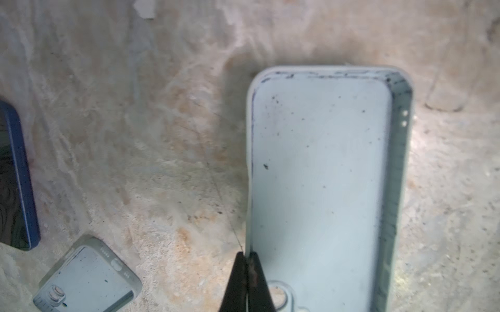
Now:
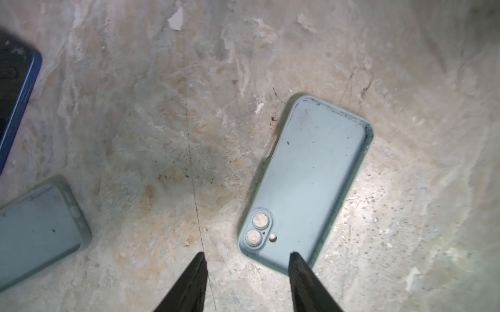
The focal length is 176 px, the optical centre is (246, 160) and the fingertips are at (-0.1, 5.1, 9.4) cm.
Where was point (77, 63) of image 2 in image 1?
[53, 106]
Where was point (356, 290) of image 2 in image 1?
out of view
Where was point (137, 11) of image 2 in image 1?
[90, 9]
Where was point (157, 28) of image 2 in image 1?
[124, 25]
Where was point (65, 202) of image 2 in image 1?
[104, 258]
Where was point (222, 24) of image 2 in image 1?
out of view
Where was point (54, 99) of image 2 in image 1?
[50, 155]
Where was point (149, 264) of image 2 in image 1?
[204, 300]
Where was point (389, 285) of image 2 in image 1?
out of view
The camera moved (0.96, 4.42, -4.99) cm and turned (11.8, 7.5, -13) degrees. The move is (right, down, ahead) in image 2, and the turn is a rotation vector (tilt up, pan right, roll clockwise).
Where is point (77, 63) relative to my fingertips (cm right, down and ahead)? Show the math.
In image 1: (53, 106)
Lens distortion: small
Without the rotation = (53, 106) rotated by (-11.8, -7.5, 13) degrees = (27, 90)
Shift in x = 27 - 77 = -50 px
Pixels from centre = 27 - 246 = -219 px
Depth = (focal length * move right - pixels from centre * move ahead) / shift = (176 * 0.96 - (-219) * (-4.99)) / (-50) = (168.96 - 1092.81) / (-50) = -923.85 / (-50) = 18.5 cm
Right of the camera ≈ -17.8 cm
Down from the camera ≈ -9.6 cm
From the fingertips = (right, down, depth) - fingertips = (-17.8, -9.6, 18.5) - (-0.1, 5.1, 9.4) = (-17.7, -14.7, 9.1) cm
Between the fingers? no
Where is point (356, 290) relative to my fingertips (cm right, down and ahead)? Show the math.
In image 1: out of view, so can't triangulate
Estimated depth ≈ 16.7 cm
Right of the camera ≈ 10.5 cm
Down from the camera ≈ 11.6 cm
From the fingertips = (right, down, depth) - fingertips = (10.5, 11.6, 16.7) - (-0.1, 5.1, 9.4) = (10.6, 6.5, 7.3) cm
Between the fingers? no
